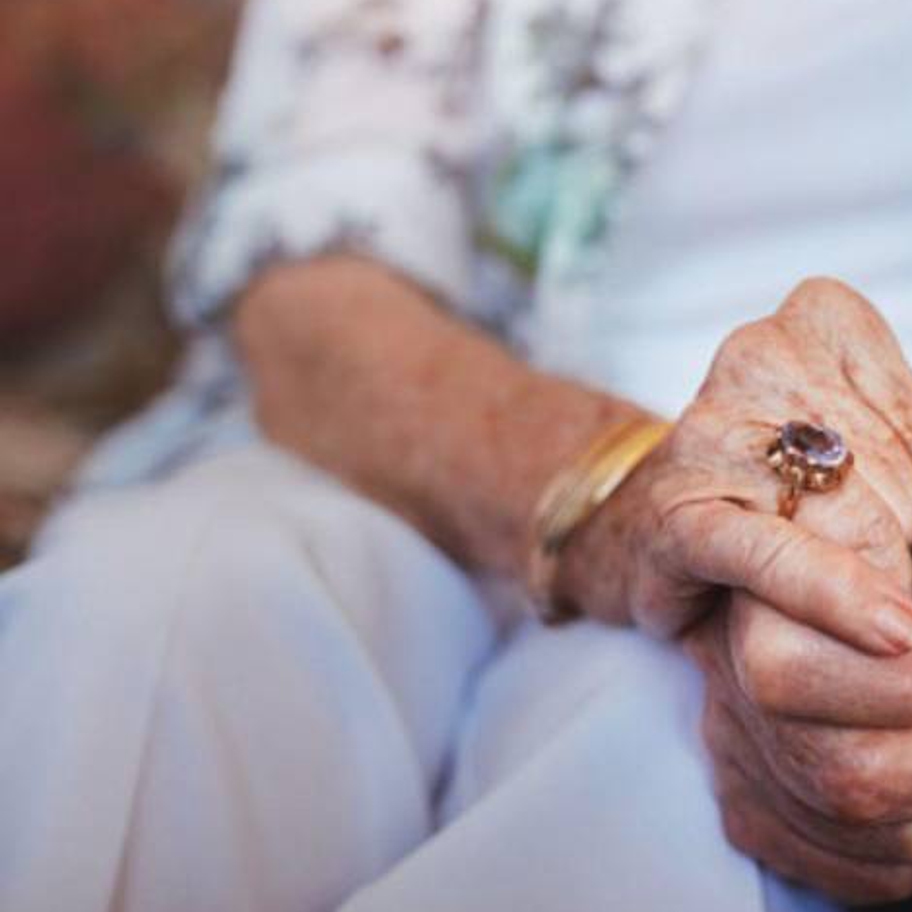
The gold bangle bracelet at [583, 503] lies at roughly 0.71 metres from the camera.
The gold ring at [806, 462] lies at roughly 0.63 metres from the camera.
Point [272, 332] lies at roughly 0.85 metres from the camera.
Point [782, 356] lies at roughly 0.66 metres from the camera.
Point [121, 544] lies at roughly 0.71 metres from the camera.
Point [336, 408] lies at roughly 0.81 metres from the camera.
